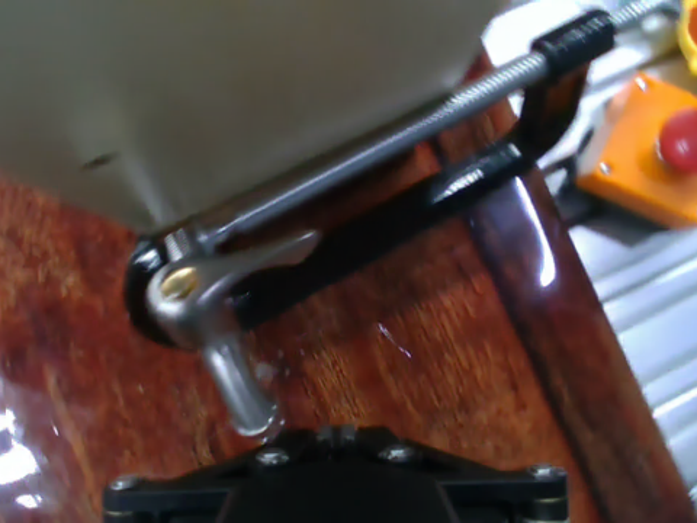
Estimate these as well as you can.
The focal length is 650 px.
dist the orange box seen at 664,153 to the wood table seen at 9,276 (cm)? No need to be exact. about 42 cm
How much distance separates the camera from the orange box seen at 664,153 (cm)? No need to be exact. about 38 cm
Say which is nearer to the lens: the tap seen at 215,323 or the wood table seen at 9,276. the tap
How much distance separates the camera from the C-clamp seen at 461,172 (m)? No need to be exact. about 0.41 m
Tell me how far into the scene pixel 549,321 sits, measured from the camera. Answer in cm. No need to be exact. about 45 cm
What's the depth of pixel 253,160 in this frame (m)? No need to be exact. about 0.28 m
